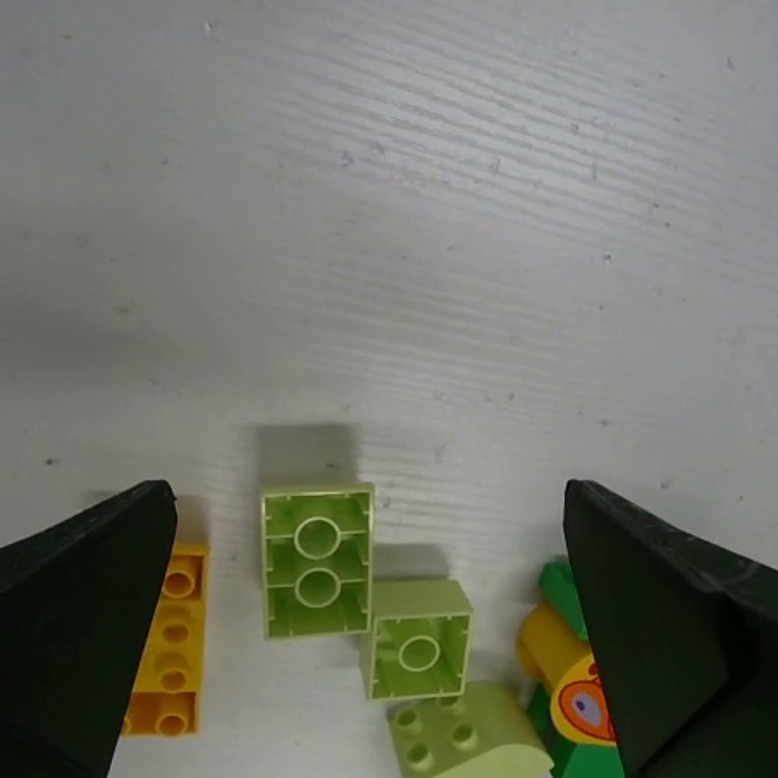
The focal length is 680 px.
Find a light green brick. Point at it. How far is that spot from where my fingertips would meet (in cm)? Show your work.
Where the fingertips would meet: at (363, 496), depth ≈ 14.9 cm
Light green brick: at (413, 658), depth ≈ 21.2 cm
Ahead = object depth − fingertip depth = 21.2 − 14.9 = 6.3 cm
Right of the fingertips ≈ 1.3 cm
Down from the fingertips ≈ 5.8 cm
Total distance = √(ahead² + right² + down²) = √(6.3² + 1.3² + 5.8²) = 8.7 cm
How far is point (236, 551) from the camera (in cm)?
20.9
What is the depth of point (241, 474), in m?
0.202
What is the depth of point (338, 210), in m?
0.184
